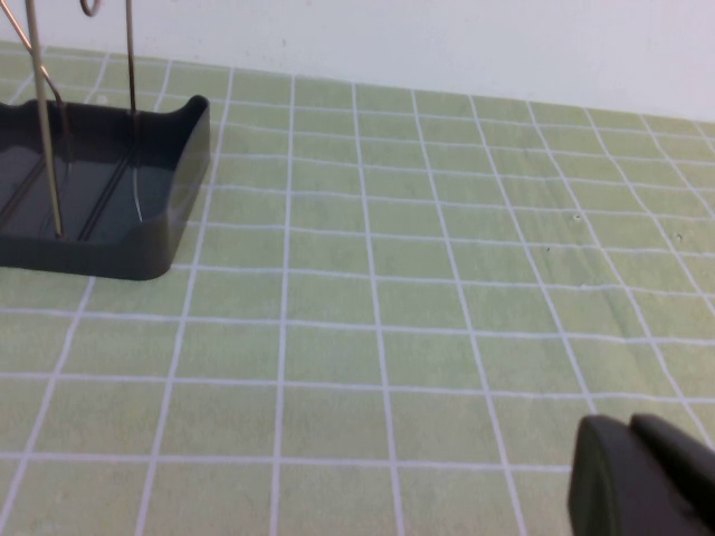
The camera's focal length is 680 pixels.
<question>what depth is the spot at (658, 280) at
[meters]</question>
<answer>0.410 m.</answer>
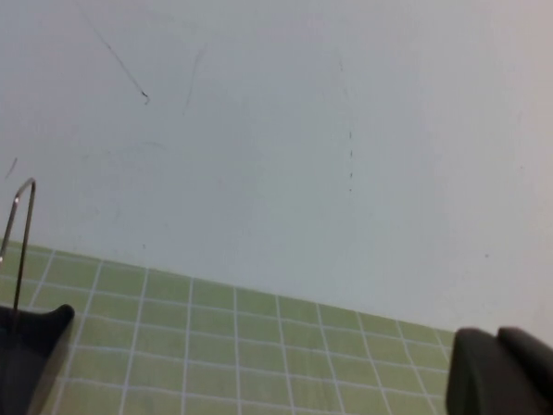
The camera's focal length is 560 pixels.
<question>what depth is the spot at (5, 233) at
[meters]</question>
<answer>0.563 m.</answer>
